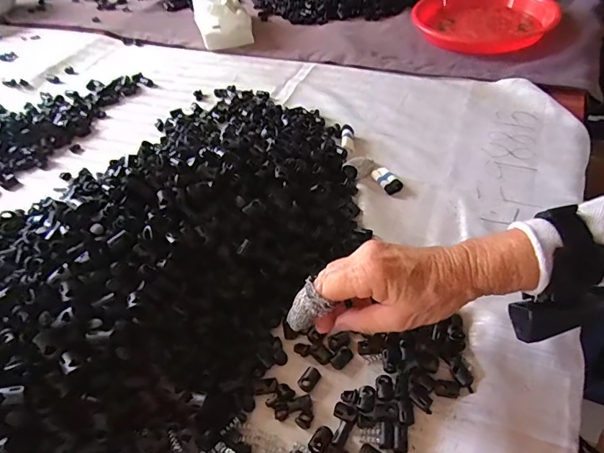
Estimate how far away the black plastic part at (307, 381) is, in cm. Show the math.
Endpoints: (317, 369), (301, 389)
Real span ≈ 2.2 cm
Apparent span = √((317 − 301)² + (389 − 369)²) = 26 px
Focal length ≈ 400 px
Distance from the camera = focal length × real span ÷ apparent span = 400 × 2.2 ÷ 26 = 33.8 cm
